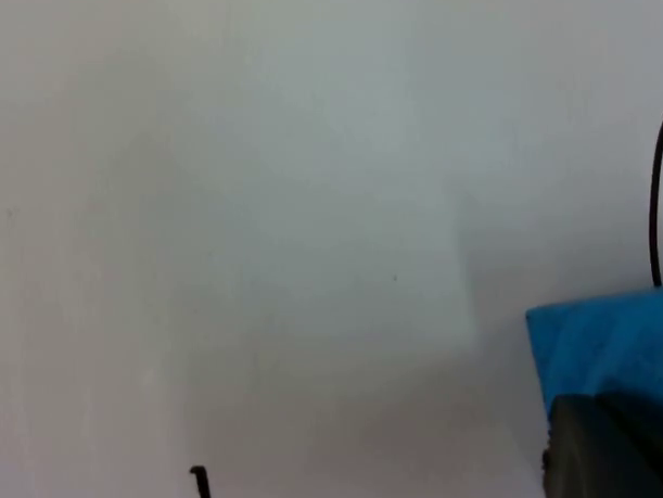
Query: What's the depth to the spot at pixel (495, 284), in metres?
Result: 0.158 m
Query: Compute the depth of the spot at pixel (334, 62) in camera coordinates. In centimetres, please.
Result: 15.9 cm
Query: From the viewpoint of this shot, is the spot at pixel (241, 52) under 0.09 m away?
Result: no
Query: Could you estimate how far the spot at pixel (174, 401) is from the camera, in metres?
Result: 0.136 m
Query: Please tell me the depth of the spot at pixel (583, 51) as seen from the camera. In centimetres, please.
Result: 17.7 cm
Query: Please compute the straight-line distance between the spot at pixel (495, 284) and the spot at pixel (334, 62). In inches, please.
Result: 2.6 in
